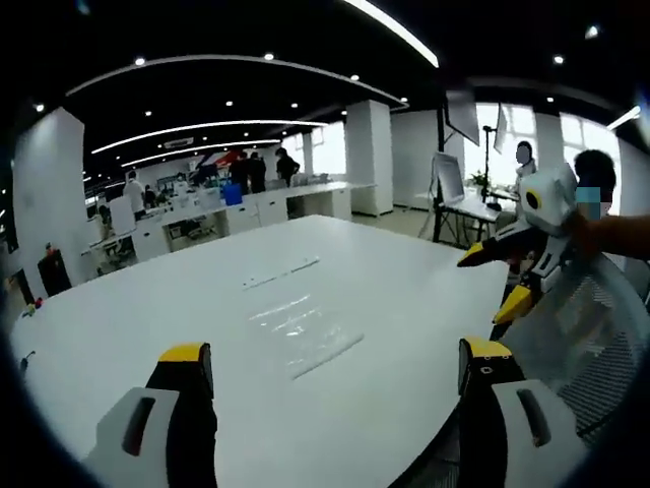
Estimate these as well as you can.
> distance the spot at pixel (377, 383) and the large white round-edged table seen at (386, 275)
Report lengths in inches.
14.9 inches.
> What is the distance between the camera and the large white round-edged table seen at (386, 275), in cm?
63.3 centimeters.
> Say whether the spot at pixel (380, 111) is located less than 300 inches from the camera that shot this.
Yep.
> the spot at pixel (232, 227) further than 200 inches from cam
Nope.
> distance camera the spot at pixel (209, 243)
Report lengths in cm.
102.0 centimeters.
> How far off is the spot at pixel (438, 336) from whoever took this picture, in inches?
14.7 inches.
